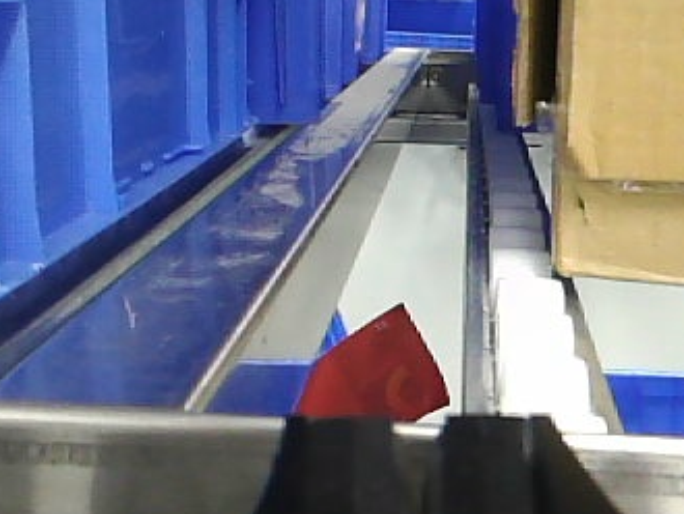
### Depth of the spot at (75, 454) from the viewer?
About 190 mm

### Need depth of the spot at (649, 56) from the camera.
About 302 mm

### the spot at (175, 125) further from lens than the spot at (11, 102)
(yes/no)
Yes

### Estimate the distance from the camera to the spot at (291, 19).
About 637 mm

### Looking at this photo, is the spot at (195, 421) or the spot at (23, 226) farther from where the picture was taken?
The spot at (23, 226)

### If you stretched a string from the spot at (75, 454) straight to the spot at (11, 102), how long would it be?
About 146 mm

